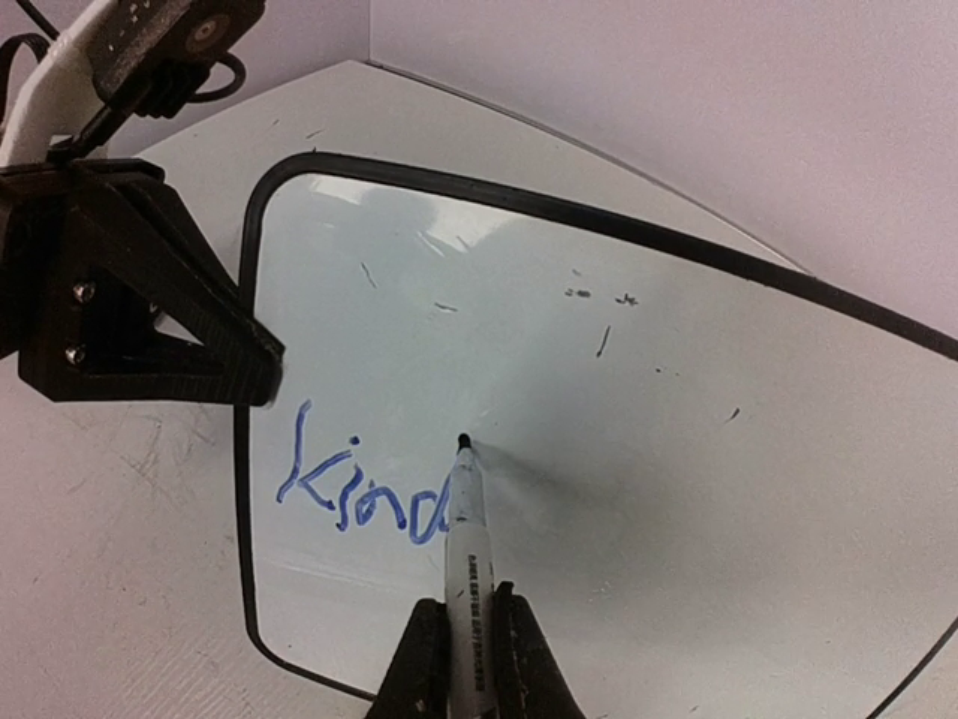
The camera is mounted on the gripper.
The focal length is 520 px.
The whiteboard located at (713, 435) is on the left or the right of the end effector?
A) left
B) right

B

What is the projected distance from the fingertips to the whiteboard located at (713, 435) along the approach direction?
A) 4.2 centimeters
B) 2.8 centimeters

A

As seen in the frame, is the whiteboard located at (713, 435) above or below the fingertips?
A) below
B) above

B

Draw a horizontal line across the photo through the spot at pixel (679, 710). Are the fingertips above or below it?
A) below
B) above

B

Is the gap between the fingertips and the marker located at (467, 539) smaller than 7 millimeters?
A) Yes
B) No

B

